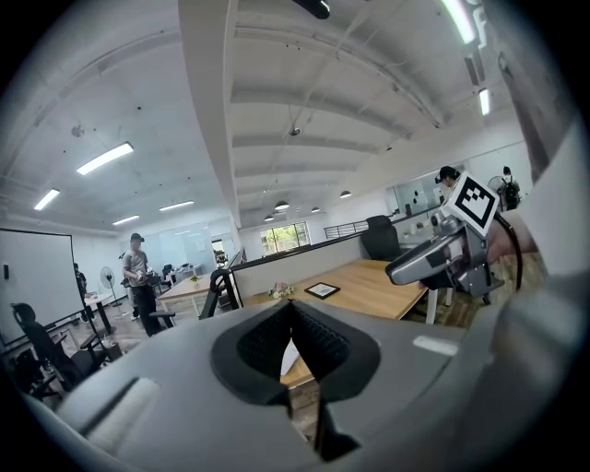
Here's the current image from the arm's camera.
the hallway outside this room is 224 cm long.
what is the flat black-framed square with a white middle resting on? on the wooden table
the point at (290, 279) or the point at (382, 286) nearer to camera the point at (382, 286)
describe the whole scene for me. it's a bright, open office with white walls and a white ceiling, seen through a wide fisheye lens. a gripper with dark fingers fills the bottom, and another handheld device with a black and white marker is on the right. there are wooden tables, dark office chairs and a person in a cap standing on the left.
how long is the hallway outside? the hallway outside is 224 cm long.
How much more distant than the point at (288, 357) is the point at (323, 271), in centimeters? 86.1 centimeters
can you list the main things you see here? there's a wooden table, some office chairs, a whiteboard-like panel, a standing fan, ceiling lights, a couple of people and two grippers.
